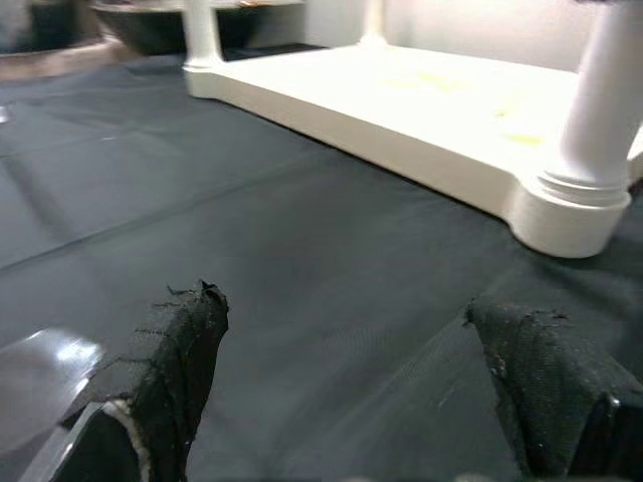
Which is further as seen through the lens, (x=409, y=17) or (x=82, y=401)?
(x=409, y=17)

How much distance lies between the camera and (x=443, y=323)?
201 mm

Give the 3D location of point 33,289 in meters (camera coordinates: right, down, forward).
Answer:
(-0.160, 0.028, 0.225)

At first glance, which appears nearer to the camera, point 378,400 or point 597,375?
point 597,375

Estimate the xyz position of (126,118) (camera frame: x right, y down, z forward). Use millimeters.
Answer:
(-227, -138, 469)

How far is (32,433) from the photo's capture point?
15.7 cm

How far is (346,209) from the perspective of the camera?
0.971 feet

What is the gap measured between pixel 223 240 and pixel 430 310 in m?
0.136

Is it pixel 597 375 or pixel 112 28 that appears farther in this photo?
pixel 112 28

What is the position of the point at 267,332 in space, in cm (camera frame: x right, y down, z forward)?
(-2.7, 4.5, 19.7)

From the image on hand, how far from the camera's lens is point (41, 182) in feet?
1.103

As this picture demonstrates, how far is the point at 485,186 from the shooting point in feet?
0.930

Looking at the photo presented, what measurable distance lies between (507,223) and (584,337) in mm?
213

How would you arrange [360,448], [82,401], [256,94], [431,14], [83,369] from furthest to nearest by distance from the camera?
[431,14] > [256,94] > [83,369] > [360,448] > [82,401]

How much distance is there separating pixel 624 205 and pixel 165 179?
0.323 metres

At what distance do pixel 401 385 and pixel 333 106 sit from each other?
0.298 m

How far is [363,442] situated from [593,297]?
0.147 meters

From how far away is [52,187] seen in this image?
1.074ft

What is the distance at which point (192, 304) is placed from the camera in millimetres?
88

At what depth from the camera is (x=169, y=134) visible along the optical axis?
42.8 cm

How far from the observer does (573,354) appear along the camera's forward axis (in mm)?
72

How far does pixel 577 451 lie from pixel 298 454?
105 millimetres

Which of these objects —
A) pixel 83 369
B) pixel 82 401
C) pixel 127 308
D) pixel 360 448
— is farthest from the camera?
pixel 127 308
